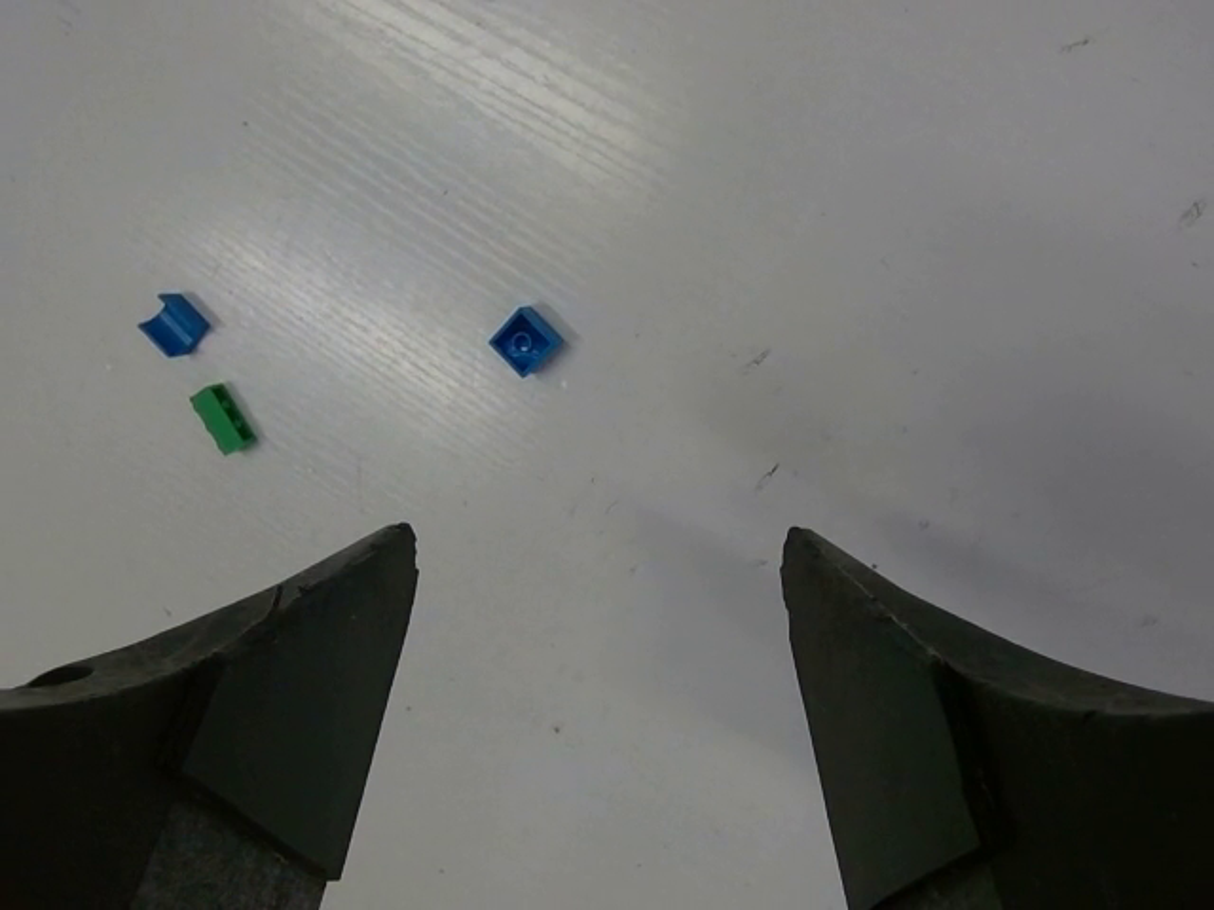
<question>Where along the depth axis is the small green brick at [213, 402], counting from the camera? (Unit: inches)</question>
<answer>Around 10.3 inches.</answer>
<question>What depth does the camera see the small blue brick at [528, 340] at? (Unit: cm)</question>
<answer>Maybe 23.3 centimeters.</answer>
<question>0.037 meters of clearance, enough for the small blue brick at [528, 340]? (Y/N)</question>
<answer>Y</answer>
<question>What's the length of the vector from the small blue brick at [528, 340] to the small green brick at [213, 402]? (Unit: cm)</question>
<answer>I get 12.0 centimeters.</answer>
